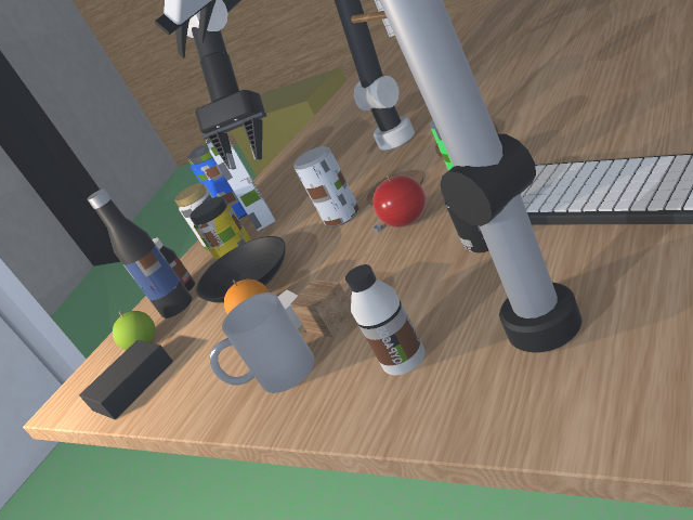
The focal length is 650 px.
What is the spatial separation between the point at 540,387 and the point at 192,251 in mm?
846

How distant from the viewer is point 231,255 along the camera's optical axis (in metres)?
1.108

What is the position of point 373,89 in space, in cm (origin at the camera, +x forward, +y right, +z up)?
(120.5, 4.9, 31.7)

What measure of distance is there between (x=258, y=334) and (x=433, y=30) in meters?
0.390

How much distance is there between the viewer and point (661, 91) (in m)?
0.977

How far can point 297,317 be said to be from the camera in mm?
876

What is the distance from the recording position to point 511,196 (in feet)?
1.867

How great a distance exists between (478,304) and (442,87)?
30.5 cm

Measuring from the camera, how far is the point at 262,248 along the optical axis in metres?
1.097

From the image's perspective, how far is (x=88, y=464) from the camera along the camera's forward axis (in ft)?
7.370

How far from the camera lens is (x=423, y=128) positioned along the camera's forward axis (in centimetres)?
128.1

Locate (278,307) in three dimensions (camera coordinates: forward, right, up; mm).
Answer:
(757, -79, -55)

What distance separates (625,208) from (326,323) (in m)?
0.381

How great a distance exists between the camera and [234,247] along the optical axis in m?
1.132

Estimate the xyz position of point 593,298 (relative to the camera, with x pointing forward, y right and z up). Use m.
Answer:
(0.675, 0.258, -0.040)

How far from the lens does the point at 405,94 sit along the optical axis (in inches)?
59.24
